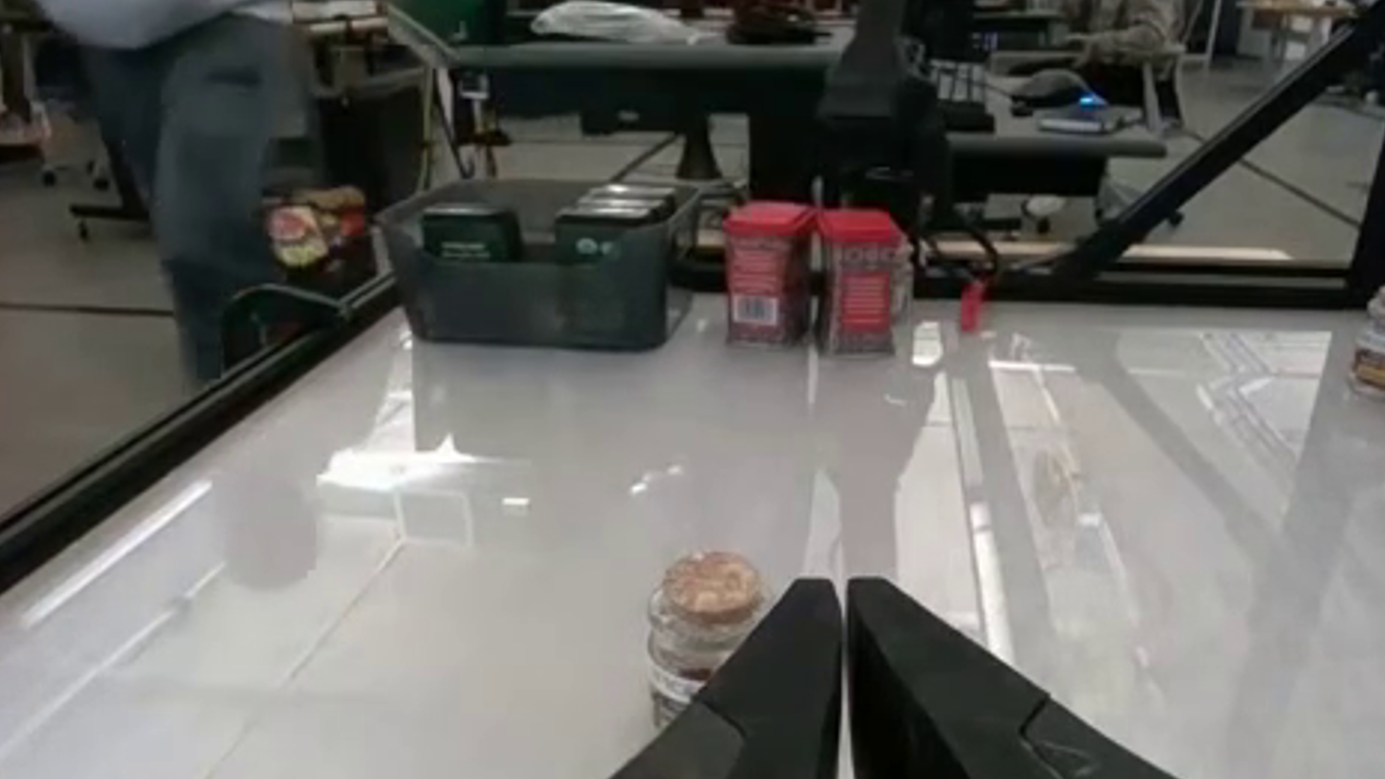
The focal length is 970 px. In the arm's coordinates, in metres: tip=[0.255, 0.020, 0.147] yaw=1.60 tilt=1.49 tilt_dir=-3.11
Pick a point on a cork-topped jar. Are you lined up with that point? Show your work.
Cork-topped jar: at (708, 598)
Where the gripper would land if it went straight down: below the image
Gap right in the image ≈ -0.024 m
Gap up in the image ≈ 0.146 m
Image right, in the arm's axes = (cos(yaw), sin(yaw)) = (cos(1.60), sin(1.60)) = (-0.029, 1.000)
Image up, in the arm's axes = (-sin(yaw), cos(yaw)) = (-1.000, -0.029)
Move = gap right × image right + gap up × image up = -0.024 × (-0.029, 1.000) + 0.146 × (-1.000, -0.029) = (-0.145, -0.028) m
Target = tip + move = (0.255, 0.020) + (-0.145, -0.028) = (0.110, -0.008) m
Length of the move = √((-0.145)² + (-0.028)²) = 0.148 m
Lined up (within 0.02 m)? 0.148 ≥ 0.02, so no
